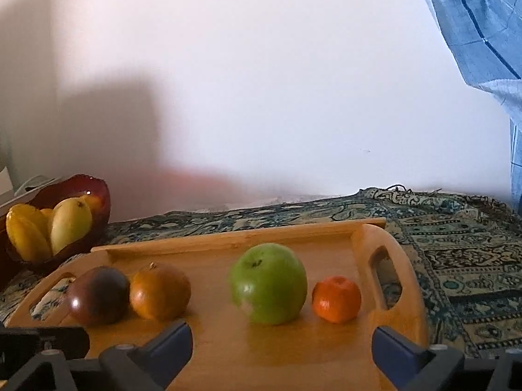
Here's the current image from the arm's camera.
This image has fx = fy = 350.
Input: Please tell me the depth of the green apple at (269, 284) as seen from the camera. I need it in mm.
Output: 239
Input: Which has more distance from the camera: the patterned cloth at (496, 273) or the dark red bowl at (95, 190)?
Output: dark red bowl
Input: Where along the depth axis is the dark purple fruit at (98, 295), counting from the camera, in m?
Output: 0.270
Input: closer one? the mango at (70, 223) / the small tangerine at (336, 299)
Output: small tangerine
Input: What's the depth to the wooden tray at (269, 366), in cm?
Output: 22.4
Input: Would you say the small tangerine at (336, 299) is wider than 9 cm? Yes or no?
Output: No.
